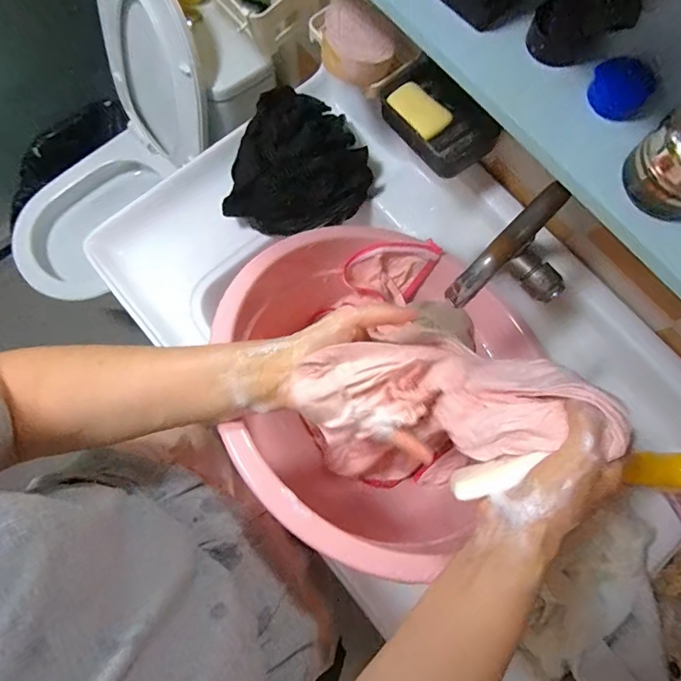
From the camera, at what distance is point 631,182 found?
34.3cm

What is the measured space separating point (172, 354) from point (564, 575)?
0.489 m

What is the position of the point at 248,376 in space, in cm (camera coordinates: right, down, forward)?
(-7.8, 3.1, 36.8)

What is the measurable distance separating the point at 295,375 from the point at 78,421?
0.552 feet

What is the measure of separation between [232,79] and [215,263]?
412mm

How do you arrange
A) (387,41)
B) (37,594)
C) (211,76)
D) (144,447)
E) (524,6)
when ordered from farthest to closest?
(211,76) > (387,41) > (144,447) > (524,6) > (37,594)

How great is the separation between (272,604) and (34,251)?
1.070 m

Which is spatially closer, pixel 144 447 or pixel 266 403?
pixel 266 403

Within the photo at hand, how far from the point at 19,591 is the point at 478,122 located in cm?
58.9

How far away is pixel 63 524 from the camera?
0.252 metres

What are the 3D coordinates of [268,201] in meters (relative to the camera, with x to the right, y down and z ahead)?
(-0.100, -0.193, 0.602)

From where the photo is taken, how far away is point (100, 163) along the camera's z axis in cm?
112.7

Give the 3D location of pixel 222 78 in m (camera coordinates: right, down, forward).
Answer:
(-0.222, -0.494, 0.815)

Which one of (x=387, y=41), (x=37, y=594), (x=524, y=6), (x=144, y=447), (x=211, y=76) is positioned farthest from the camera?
(x=211, y=76)

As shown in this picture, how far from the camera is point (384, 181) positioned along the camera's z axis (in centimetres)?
65.5

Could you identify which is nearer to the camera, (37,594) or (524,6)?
(37,594)

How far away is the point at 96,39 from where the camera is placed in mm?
1105

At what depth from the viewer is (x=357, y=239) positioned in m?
0.568

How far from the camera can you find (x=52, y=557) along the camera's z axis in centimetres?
23.3

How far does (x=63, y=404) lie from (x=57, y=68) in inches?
49.29

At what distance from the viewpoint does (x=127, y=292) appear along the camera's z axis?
62.3 cm

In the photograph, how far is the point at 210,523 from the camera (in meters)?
0.400

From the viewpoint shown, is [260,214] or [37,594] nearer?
[37,594]
